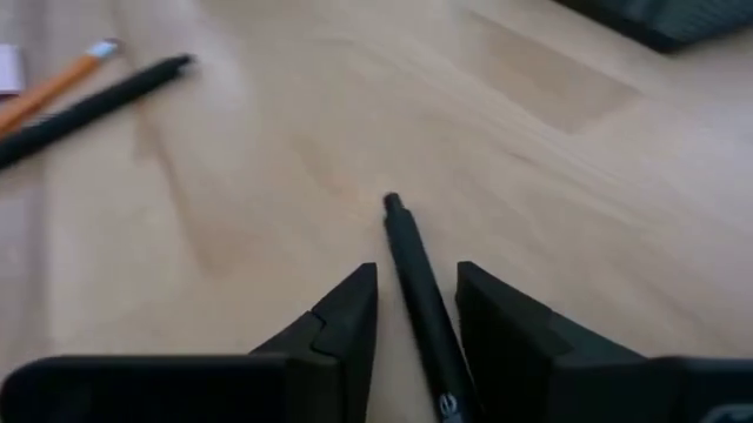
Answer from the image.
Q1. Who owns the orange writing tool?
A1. Can't tell from the photo.

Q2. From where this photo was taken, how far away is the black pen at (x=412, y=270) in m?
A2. 0.109

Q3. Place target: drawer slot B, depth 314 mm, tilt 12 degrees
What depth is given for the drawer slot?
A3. The depth given is 314 mm.

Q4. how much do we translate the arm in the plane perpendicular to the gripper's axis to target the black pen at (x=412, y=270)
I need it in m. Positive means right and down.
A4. [-0.001, -0.002]

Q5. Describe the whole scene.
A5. A black gripper is positioned over a light wooden surface, with a black pen between its two jaws. Another black pen and an orange pen or pencil lie at the upper left. Part of a dark object shows at the top right.

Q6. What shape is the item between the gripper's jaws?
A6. It is long, thin and roughly cylindrical, with a narrower tip.

